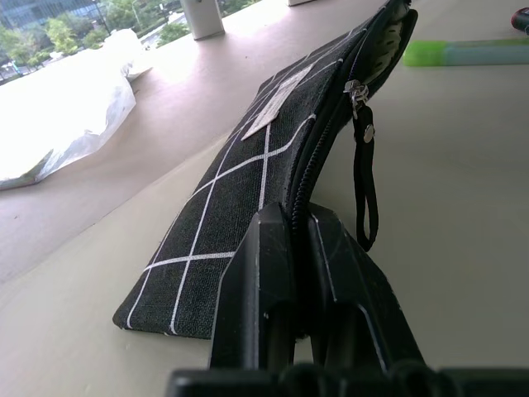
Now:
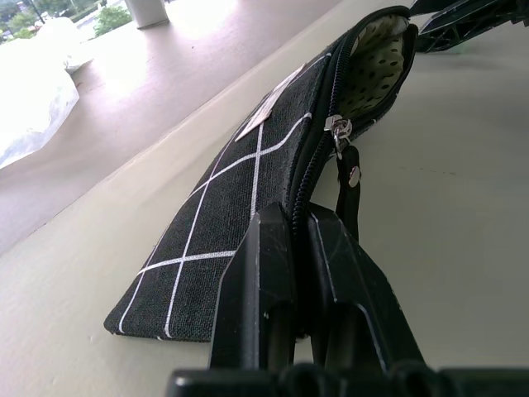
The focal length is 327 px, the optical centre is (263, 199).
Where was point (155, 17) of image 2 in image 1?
[212, 29]
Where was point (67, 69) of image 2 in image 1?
[127, 76]
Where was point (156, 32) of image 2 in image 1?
[212, 43]
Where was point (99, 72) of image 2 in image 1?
[156, 80]
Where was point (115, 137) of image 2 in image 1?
[166, 142]
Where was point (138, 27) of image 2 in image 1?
[195, 39]
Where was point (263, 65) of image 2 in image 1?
hidden
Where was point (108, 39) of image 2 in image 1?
[166, 49]
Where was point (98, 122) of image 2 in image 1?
[151, 127]
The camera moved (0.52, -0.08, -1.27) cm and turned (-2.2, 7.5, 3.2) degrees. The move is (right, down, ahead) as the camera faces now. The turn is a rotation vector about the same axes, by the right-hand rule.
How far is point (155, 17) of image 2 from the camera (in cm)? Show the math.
Same point in image 1: (212, 29)
Lens distortion: small
With the camera's turn undone = (212, 29) rotated by (2.2, -7.5, -3.2) degrees = (155, 11)
Parallax in y = 11 - 17 = -6 px, too small to triangulate
Depth by eye: about 51.1 cm
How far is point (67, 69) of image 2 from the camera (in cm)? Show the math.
Same point in image 1: (127, 76)
Lens distortion: small
With the camera's turn undone = (127, 76) rotated by (2.2, -7.5, -3.2) degrees = (63, 62)
Parallax in y = 62 - 69 = -7 px, too small to triangulate
Depth by eye: about 35.5 cm
